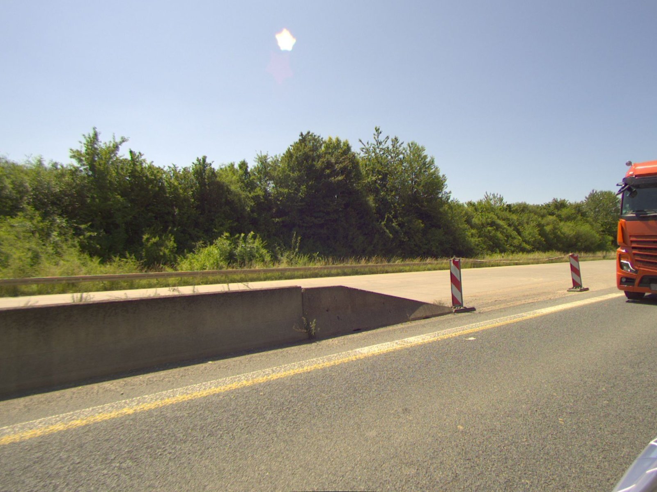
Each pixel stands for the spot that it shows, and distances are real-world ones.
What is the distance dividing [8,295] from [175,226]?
11.7 metres

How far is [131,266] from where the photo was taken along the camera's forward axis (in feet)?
74.1

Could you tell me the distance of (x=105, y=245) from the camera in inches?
1016

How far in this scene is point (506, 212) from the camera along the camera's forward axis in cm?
6037

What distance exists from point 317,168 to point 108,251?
18.3 metres

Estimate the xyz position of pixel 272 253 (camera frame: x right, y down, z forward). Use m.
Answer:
(-4.46, 0.58, 32.91)

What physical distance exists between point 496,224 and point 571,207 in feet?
85.3

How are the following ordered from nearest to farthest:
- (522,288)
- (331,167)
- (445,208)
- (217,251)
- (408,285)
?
(522,288)
(408,285)
(217,251)
(331,167)
(445,208)

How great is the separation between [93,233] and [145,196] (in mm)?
5004

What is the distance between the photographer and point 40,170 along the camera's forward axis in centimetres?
2697

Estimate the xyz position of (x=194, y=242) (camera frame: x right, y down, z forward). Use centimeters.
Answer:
(-979, -27, 3005)

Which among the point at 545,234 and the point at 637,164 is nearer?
the point at 637,164

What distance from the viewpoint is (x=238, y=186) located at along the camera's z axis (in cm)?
3602

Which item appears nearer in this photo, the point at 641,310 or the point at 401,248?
the point at 641,310

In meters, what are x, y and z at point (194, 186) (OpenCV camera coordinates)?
(-10.55, -4.50, 32.21)

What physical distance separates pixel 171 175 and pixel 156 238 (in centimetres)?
818

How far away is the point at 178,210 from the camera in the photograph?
29.5m

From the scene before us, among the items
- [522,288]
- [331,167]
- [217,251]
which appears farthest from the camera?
[331,167]

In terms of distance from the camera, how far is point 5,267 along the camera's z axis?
20578 millimetres

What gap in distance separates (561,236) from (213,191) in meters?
53.7

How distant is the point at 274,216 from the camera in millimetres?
36949

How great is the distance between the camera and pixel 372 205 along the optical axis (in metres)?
42.1

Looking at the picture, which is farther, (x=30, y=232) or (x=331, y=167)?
(x=331, y=167)
